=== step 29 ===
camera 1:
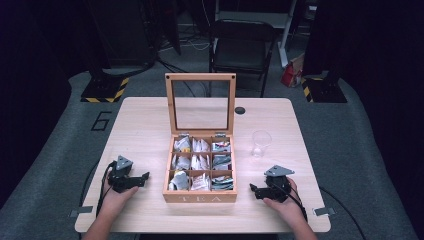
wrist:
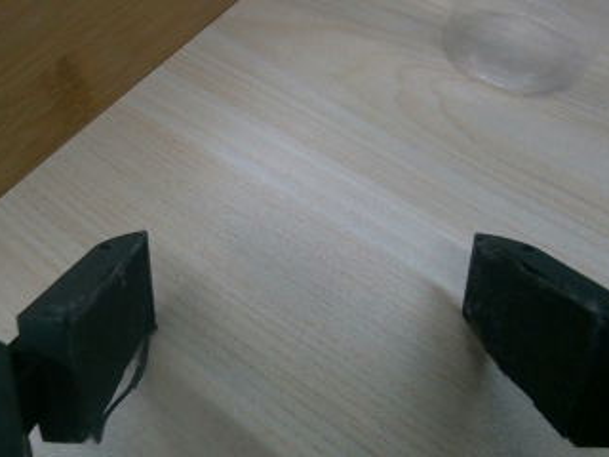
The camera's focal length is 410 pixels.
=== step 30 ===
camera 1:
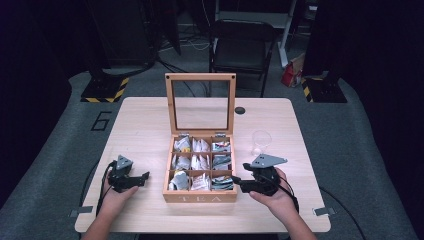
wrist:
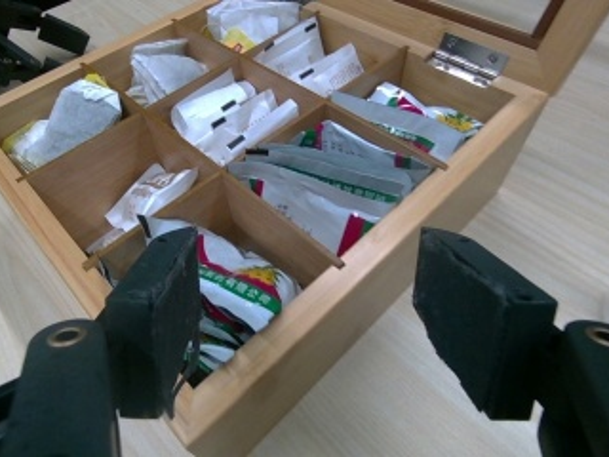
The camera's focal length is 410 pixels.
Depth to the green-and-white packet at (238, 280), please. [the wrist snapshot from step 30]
0.151 metres.
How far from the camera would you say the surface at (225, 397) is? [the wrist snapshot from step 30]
0.129 metres.
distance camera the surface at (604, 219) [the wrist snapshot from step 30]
0.264 metres.
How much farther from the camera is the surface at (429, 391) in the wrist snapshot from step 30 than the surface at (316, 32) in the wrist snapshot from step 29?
0.044 metres.
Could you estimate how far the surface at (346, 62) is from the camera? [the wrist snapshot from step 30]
0.265 metres.
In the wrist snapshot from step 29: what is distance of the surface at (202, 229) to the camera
0.114 metres.
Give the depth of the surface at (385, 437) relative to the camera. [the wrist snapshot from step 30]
0.190 metres.
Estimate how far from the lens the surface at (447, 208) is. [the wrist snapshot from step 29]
0.124 metres.
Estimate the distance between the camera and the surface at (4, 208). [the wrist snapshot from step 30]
0.272 metres.
